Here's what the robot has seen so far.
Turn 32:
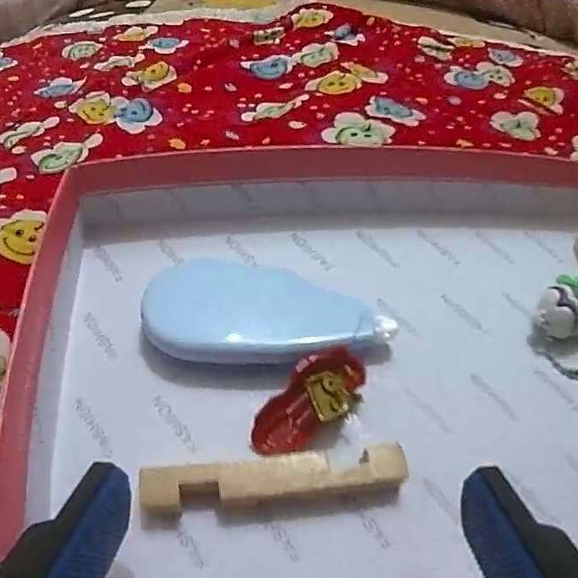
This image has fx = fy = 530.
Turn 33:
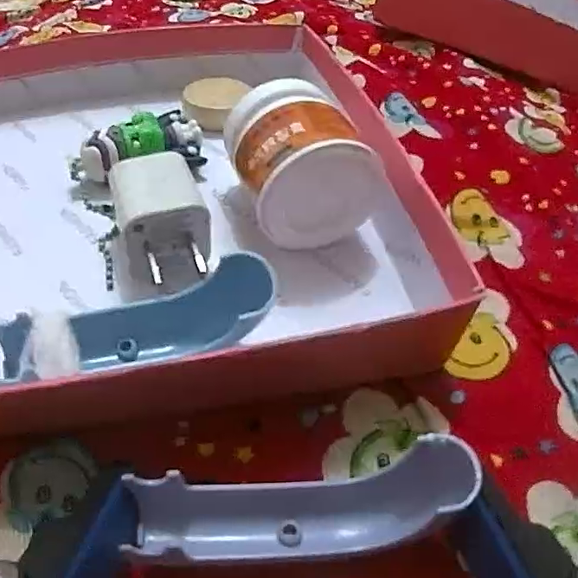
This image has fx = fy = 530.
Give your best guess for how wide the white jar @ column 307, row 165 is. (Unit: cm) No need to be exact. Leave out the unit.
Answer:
4
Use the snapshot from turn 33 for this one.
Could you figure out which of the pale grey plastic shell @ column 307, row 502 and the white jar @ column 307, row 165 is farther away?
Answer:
white jar
